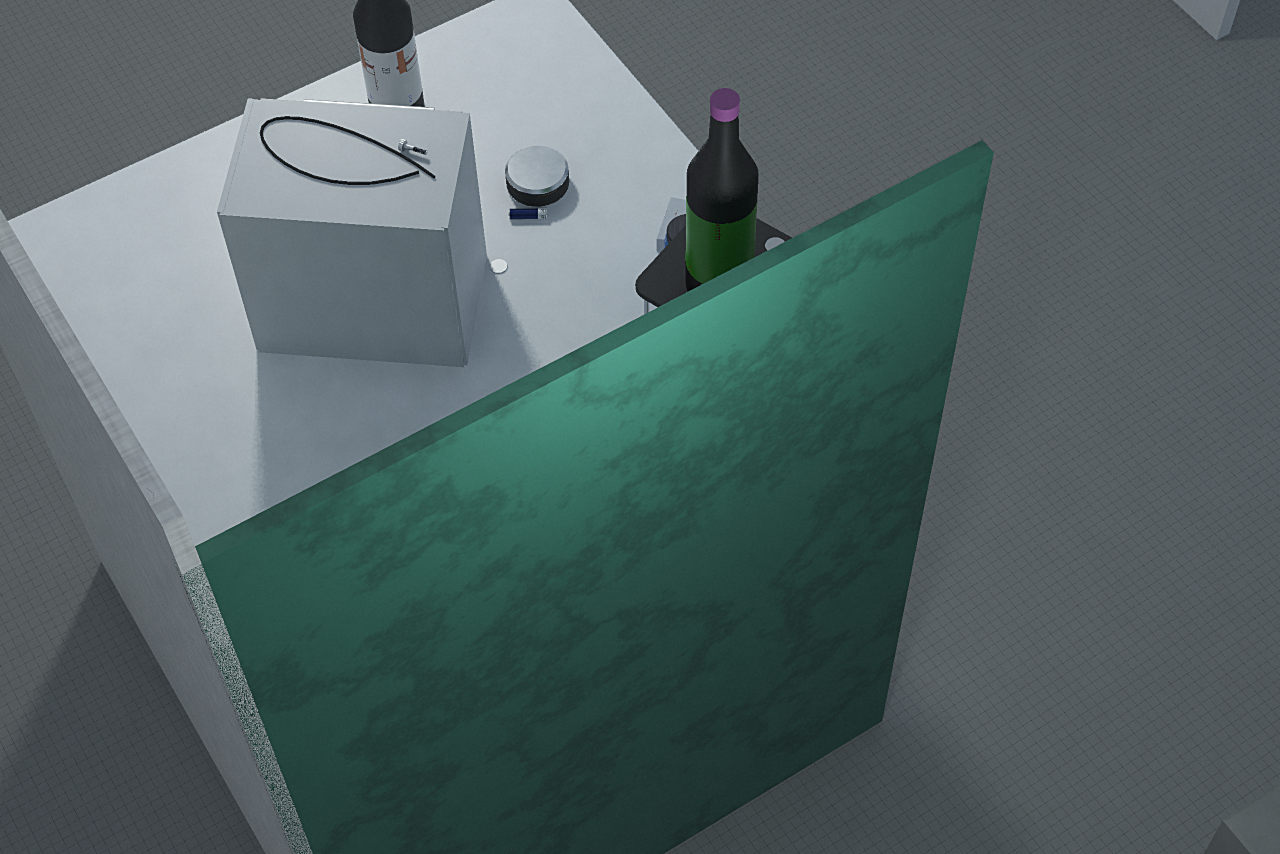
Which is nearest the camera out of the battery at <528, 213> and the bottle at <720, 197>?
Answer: bottle
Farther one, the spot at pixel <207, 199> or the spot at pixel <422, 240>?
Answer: spot at pixel <207, 199>
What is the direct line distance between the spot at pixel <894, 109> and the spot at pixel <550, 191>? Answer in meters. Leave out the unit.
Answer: 1.44
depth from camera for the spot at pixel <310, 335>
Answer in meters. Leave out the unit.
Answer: 2.58
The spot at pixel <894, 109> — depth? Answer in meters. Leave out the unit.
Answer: 3.99
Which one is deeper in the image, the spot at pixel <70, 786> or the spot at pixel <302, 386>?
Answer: spot at pixel <70, 786>
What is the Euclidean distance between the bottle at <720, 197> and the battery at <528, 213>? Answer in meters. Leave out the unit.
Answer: 0.64
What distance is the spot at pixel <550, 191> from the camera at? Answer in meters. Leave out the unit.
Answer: 2.73
